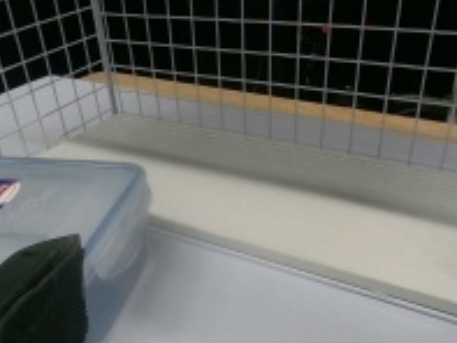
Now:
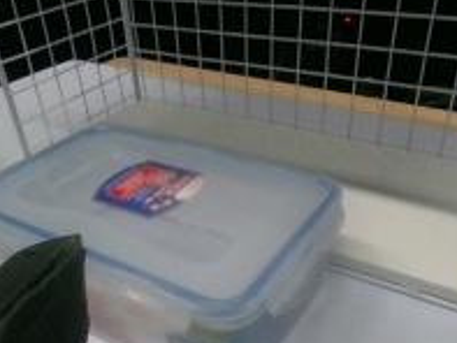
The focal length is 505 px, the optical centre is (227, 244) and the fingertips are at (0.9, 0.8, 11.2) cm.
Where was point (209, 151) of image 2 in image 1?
[184, 165]
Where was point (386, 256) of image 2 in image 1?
[355, 261]
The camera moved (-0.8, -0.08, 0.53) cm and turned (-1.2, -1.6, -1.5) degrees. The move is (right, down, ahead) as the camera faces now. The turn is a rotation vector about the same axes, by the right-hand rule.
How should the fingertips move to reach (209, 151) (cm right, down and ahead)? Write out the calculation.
Match in image 1: (184, 165)
Lens distortion: small
With the camera's turn undone = (184, 165) rotated by (1.2, 1.6, 1.5) degrees = (200, 153)
Disparity in x = 200 - 209 = -9 px, too small to triangulate
Depth ~ 31.3 cm
Right of the camera = (x - centre x) * depth / focal length = (209 - 227) * 31.3 / 505 = -1.1 cm
Down from the camera = (y - centre y) * depth / focal length = (151 - 244) * 31.3 / 505 = -5.8 cm
From the fingertips = (right, down, depth) - fingertips = (-1.1, -5.8, 31.3) - (0.9, 0.8, 11.2) = (-2.0, -6.6, 20.1) cm
Is that point where the fingertips would close? no
